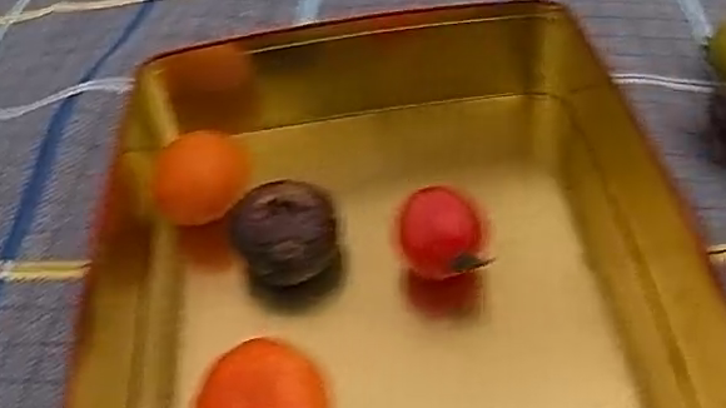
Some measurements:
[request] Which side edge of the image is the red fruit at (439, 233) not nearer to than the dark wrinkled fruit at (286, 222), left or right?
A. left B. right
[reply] A
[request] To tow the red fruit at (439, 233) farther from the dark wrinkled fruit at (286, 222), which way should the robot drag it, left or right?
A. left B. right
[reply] B
